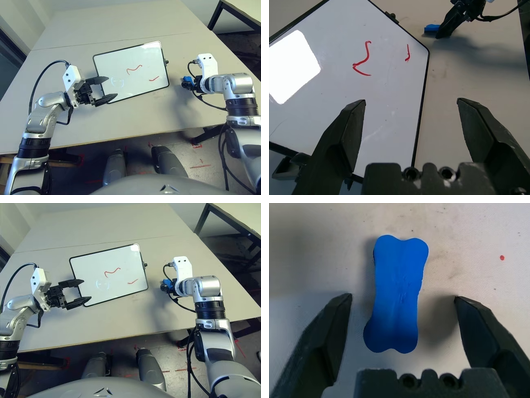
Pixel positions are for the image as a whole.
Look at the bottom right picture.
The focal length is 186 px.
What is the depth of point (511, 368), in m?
0.073
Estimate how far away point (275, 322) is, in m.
0.127
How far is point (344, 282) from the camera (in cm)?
12.8
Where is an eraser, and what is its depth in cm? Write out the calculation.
Pixel: (397, 300)
Edges: (389, 348), (402, 240)
Apparent span = sqrt((402 - 389)^2 + (348 - 240)^2) = 109 px
Physical span: about 6.7 cm
Depth = focal length * physical span / apparent span = 186 * 6.7 / 109 = 11.4 cm
